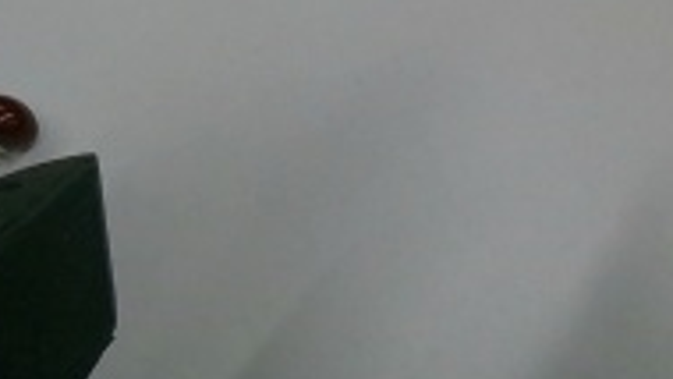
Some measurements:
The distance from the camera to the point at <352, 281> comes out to 13.8 centimeters.
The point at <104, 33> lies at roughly 16.4 centimeters from the camera.
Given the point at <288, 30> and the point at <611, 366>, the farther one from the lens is the point at <288, 30>.
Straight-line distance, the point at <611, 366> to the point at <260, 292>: 6.2 centimeters.
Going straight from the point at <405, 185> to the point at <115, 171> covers 5.4 centimeters.
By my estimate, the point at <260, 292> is 13.6 centimeters from the camera.
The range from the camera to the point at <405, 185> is 14.8 centimeters.
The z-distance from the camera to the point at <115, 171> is 14.7 centimeters.
